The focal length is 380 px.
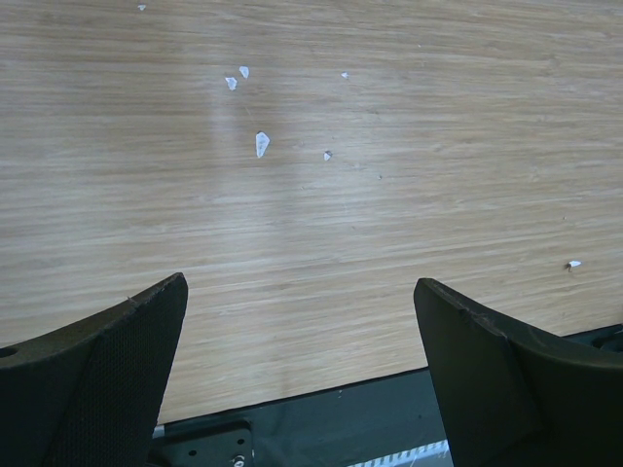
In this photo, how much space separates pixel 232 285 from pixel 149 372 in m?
0.17

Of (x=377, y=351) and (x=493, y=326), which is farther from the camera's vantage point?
(x=377, y=351)

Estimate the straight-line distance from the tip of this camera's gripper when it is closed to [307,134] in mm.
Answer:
138

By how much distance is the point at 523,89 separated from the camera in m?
0.29

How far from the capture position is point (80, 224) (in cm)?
23.4

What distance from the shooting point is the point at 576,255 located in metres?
0.39

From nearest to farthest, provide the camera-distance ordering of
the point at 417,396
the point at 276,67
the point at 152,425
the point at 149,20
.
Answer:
the point at 152,425 → the point at 149,20 → the point at 276,67 → the point at 417,396

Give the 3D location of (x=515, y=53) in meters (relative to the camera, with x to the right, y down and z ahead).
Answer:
(0.151, -0.136, 0.281)

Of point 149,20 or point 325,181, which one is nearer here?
point 149,20

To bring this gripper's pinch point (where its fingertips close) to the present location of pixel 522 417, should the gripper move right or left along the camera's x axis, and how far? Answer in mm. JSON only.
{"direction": "right", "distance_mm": 46}

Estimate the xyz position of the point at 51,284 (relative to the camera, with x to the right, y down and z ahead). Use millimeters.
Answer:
(-167, 31, 242)

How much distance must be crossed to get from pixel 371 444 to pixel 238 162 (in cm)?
31.7

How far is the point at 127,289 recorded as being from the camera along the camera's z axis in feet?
0.85

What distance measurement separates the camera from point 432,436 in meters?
0.42

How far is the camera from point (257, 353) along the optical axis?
12.23 inches

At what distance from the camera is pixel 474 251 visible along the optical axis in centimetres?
34.2

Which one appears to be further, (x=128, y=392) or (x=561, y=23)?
(x=561, y=23)

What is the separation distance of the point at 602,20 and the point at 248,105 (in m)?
0.28

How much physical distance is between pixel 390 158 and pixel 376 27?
87mm

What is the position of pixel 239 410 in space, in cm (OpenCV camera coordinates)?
(-6.2, 15.0, 32.7)

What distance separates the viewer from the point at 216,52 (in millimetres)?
223

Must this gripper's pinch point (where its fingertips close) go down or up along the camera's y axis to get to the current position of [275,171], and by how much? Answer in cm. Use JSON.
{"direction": "up", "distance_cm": 6.2}

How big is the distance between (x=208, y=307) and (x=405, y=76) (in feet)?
0.71

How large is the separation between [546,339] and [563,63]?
0.989 ft

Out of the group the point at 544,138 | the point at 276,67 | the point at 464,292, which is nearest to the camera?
the point at 276,67

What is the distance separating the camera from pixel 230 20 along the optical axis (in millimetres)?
219

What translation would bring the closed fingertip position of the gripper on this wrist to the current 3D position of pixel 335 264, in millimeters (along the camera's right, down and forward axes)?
(21, 4, 152)
